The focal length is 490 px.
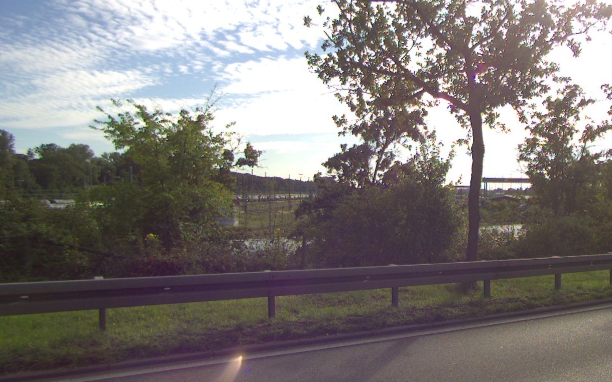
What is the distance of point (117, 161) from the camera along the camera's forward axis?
14.1 meters

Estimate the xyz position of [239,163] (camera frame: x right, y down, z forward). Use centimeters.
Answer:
(-194, -77, 1507)

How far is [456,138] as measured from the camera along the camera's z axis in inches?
453

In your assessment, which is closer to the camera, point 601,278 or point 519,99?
point 519,99

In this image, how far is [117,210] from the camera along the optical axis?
11.2m

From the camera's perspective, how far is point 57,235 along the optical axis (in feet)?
29.7

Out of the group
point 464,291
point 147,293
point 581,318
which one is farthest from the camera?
point 464,291

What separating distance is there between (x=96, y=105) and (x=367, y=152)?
1046 centimetres

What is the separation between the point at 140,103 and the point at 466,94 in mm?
6335

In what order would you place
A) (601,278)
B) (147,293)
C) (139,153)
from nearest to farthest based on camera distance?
1. (147,293)
2. (601,278)
3. (139,153)

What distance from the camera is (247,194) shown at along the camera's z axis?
12.1 meters

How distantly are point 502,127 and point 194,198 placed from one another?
7002mm

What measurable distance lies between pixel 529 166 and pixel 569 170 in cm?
147

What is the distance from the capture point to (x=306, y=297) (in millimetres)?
7759

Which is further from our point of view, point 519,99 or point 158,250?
point 158,250

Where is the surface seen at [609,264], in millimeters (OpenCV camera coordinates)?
(6561, 1529, 10012)

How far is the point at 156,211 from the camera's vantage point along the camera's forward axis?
1384 cm

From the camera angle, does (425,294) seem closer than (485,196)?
Yes

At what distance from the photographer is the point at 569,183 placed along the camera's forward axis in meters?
19.3

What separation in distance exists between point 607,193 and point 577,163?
262 inches

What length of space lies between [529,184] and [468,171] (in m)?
12.2

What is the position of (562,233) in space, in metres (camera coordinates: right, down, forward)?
(8.63, 1.36, 15.80)

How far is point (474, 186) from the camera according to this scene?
890 centimetres
